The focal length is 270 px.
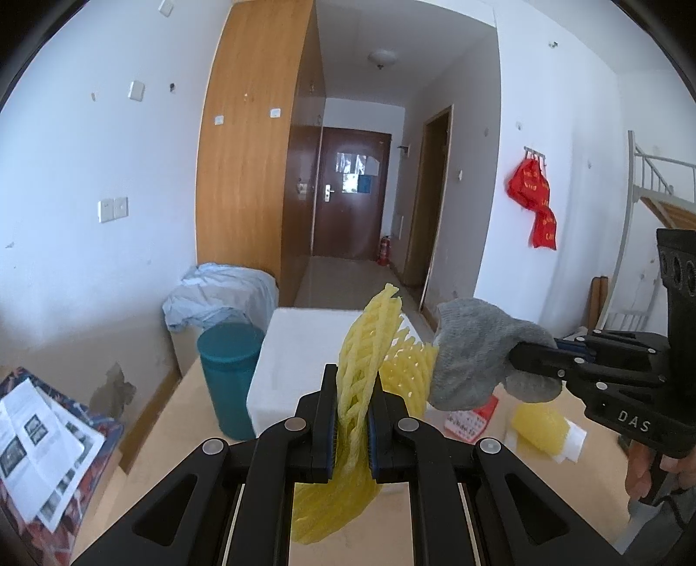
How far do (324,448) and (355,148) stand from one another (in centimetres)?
421.9

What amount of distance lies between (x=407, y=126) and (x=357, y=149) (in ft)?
2.786

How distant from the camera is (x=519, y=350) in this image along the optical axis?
143mm

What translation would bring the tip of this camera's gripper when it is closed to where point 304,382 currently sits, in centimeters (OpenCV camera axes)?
(-3.9, 3.6, 9.8)

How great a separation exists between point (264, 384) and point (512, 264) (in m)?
1.862

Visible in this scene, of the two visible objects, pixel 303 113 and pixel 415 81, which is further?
pixel 415 81

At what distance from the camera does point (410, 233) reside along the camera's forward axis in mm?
3103

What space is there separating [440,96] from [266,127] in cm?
195.8

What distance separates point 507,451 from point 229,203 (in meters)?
1.732

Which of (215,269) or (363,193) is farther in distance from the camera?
(363,193)

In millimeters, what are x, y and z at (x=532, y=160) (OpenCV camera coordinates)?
(1201, -930, 1264)

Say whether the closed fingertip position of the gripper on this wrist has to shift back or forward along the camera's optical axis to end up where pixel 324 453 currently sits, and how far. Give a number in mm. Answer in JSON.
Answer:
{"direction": "back", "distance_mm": 59}

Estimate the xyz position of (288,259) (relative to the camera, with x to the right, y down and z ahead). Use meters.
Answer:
(-0.447, -0.312, 1.906)

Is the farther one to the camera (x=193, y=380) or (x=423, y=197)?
(x=423, y=197)

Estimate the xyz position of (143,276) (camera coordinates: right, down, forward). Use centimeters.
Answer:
(-98.3, -12.5, 99.9)

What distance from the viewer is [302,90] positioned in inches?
55.67

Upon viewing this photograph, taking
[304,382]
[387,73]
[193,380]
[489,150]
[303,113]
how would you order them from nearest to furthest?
1. [304,382]
2. [193,380]
3. [489,150]
4. [303,113]
5. [387,73]

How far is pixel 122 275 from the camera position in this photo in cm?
83.9

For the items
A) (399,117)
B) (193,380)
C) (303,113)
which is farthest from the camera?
(399,117)

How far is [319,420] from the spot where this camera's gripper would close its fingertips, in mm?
48

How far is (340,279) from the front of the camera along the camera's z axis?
3.301m

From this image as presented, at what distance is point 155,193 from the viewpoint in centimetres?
98.7

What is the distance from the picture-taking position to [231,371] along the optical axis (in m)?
0.272

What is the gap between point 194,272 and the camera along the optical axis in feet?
4.878

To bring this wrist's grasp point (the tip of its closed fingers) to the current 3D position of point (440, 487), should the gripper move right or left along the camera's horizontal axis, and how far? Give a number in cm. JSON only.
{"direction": "right", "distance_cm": 2.3}

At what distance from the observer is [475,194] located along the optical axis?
5.405 feet

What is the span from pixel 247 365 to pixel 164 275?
1.284m
